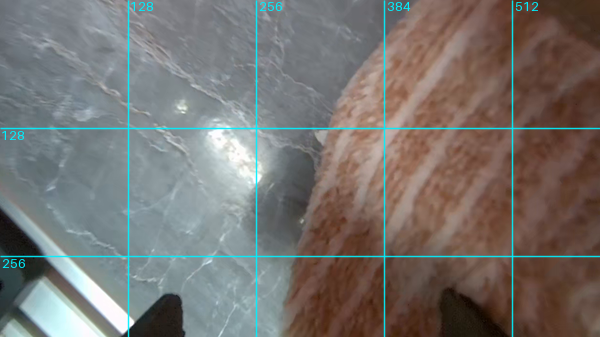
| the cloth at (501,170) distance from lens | 88 millimetres |
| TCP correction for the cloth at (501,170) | 52 millimetres to the right, then 39 millimetres up |
